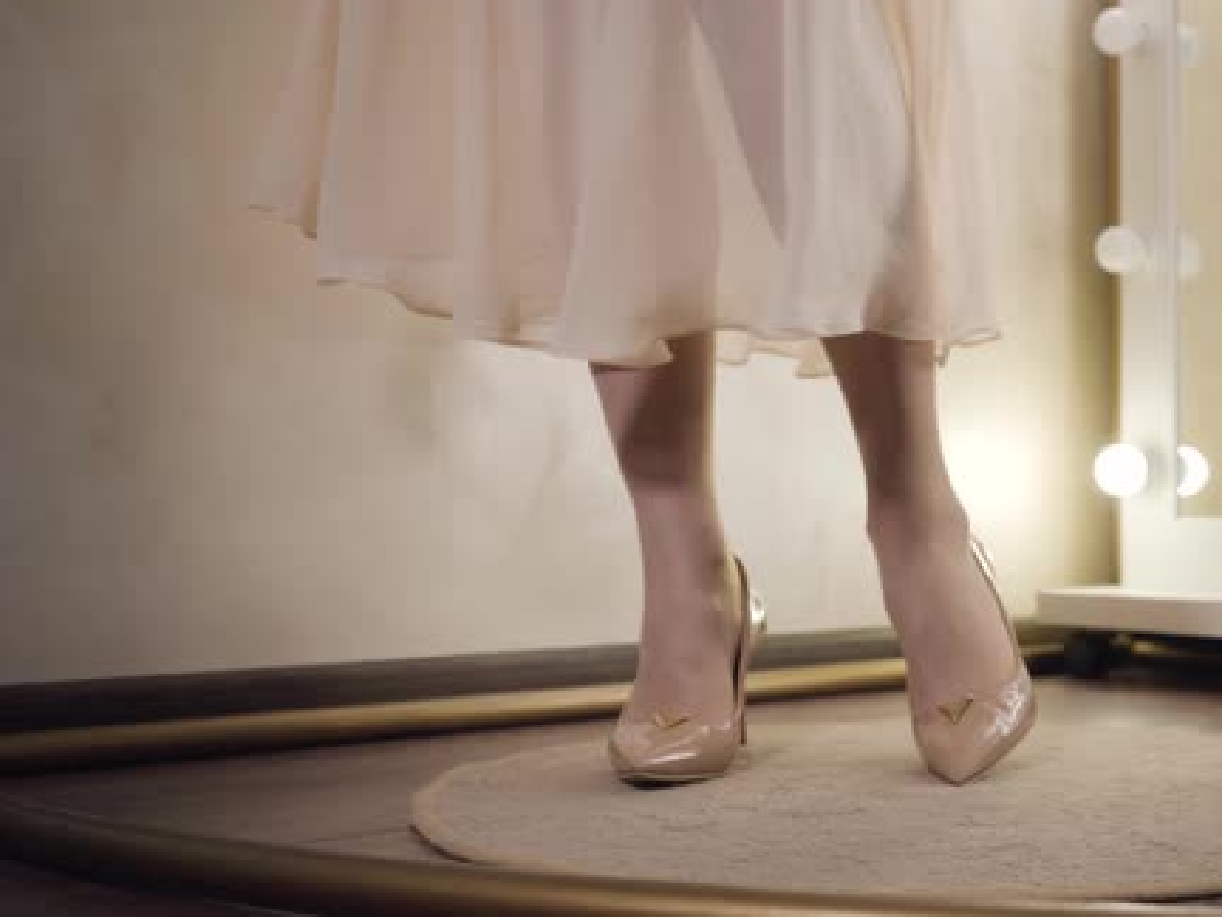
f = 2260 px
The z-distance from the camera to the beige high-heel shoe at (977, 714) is 1.8 meters.
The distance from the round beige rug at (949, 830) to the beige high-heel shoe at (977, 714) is 0.2 meters.
